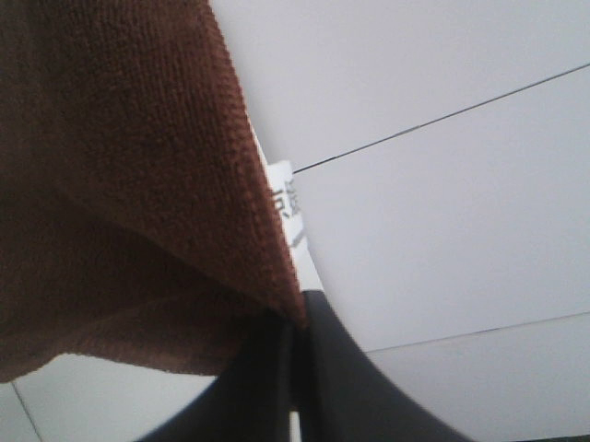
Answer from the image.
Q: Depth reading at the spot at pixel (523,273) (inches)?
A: 29.2 inches
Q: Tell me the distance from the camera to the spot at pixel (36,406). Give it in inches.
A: 13.0 inches
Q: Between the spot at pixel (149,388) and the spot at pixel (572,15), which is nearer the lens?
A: the spot at pixel (149,388)
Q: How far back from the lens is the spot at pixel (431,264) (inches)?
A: 30.6 inches
